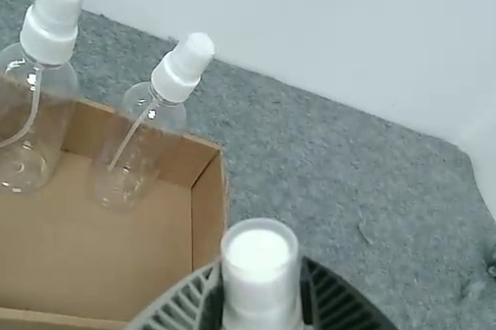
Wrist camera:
[request] Need the spray top fitted @ column 175, row 76's length.
[reply] around 4.4 centimetres
[request] Please tell me the depth of the brown cardboard box as seen from the camera.
[reply] around 28.0 centimetres
[request] Between the bottle @ column 31, row 94 and the brown cardboard box @ column 67, row 267, what's the distance?
[reply] around 10.6 centimetres
